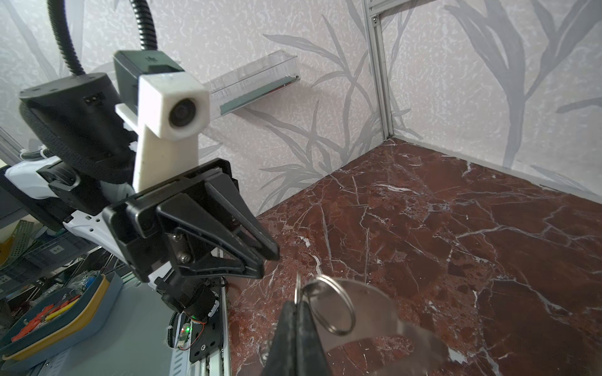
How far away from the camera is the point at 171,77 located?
12.1 cm

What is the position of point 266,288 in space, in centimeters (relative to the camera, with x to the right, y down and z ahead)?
(-6.4, 21.8, 49.8)

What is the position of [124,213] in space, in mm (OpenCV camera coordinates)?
(-114, 15, 143)

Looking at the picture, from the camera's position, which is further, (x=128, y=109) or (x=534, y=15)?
(x=534, y=15)

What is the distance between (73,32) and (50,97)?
1.804ft

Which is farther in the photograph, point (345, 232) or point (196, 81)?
point (345, 232)

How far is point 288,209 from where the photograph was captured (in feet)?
2.273

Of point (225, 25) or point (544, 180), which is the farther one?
point (225, 25)

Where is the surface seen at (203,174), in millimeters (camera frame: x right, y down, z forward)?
(-77, -12, 182)

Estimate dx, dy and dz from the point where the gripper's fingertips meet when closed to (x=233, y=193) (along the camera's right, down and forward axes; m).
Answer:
(-0.046, -0.047, 0.074)

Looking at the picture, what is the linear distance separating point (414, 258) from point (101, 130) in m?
0.495

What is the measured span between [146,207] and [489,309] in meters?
0.458

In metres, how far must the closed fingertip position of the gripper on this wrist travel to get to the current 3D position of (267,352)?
0.377

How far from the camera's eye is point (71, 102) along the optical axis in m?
0.155

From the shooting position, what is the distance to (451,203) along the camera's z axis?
1.573ft

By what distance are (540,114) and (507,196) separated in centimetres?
16.1

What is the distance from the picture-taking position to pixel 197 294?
45.4 centimetres

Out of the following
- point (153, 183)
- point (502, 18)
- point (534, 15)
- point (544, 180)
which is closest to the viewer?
point (153, 183)

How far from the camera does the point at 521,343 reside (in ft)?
0.916

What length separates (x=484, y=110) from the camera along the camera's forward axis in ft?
1.672

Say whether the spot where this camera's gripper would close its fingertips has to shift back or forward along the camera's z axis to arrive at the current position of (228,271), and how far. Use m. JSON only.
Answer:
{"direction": "forward", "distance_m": 0.061}

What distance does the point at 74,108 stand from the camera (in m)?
0.157

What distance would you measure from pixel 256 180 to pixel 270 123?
0.197m

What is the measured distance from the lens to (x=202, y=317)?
0.468 m

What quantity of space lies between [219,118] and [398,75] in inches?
23.27

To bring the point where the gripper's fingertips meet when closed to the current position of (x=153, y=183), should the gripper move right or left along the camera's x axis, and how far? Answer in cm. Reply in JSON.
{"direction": "left", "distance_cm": 10.5}

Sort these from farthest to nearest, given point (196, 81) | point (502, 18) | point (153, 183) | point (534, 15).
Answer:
point (502, 18)
point (534, 15)
point (153, 183)
point (196, 81)
